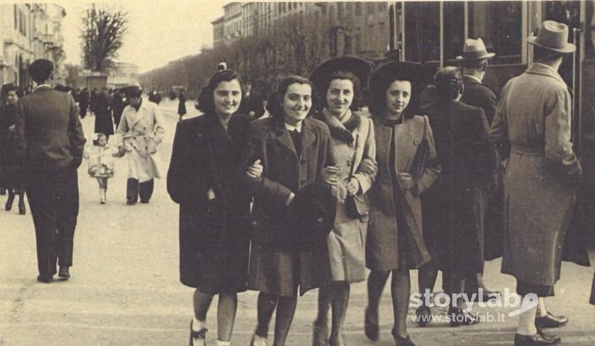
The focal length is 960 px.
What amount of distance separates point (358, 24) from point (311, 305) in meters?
2.20

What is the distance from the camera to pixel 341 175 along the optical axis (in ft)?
14.5

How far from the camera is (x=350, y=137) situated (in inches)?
175

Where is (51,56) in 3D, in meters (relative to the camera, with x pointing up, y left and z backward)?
(0.97, 2.05, -7.97)

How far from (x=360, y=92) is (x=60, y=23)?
91.5 inches

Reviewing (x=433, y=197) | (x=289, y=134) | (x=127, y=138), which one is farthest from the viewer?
(x=127, y=138)

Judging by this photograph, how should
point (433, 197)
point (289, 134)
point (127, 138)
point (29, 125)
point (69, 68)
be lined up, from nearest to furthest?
point (289, 134) < point (433, 197) < point (29, 125) < point (69, 68) < point (127, 138)

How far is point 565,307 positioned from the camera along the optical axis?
5.40 metres

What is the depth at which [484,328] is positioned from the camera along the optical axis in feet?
16.4

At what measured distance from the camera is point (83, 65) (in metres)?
7.14

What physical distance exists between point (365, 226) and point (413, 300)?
0.97m

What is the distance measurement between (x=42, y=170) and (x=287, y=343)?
7.27 ft

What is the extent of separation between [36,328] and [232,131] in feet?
5.16

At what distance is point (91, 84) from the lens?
852 centimetres

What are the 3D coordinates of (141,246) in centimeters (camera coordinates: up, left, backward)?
(-55, 116, -712)

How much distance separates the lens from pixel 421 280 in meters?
5.18

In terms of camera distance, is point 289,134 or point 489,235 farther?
point 489,235

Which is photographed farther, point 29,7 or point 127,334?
point 29,7

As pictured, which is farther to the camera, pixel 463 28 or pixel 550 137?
pixel 463 28

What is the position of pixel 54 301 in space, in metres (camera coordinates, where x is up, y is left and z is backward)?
(-0.74, 1.41, -5.53)

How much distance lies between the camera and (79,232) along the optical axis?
300 inches

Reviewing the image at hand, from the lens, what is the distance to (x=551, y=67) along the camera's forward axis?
465 cm

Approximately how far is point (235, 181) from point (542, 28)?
1676mm
